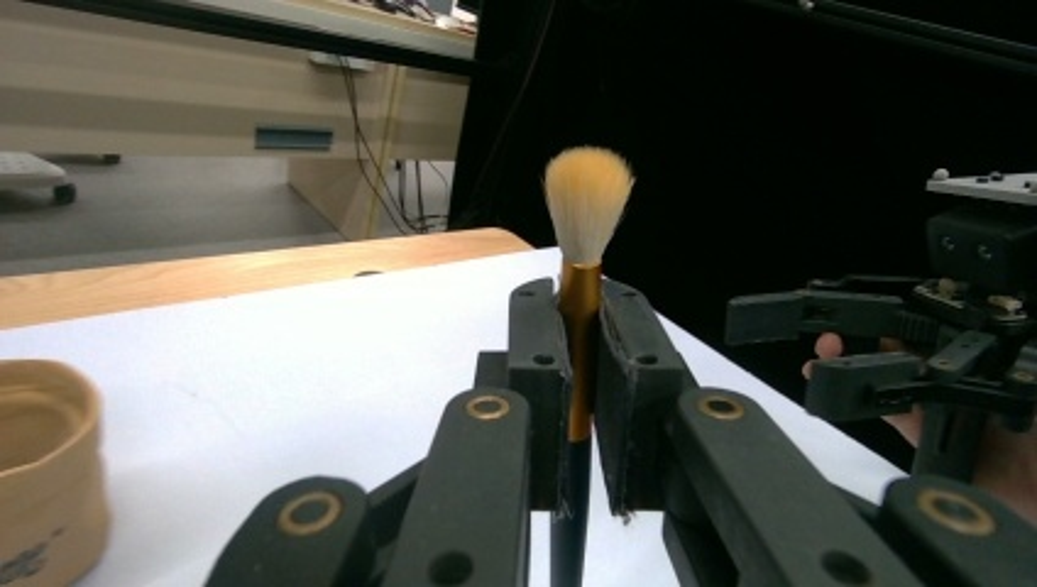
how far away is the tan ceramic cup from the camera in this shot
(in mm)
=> ~193mm
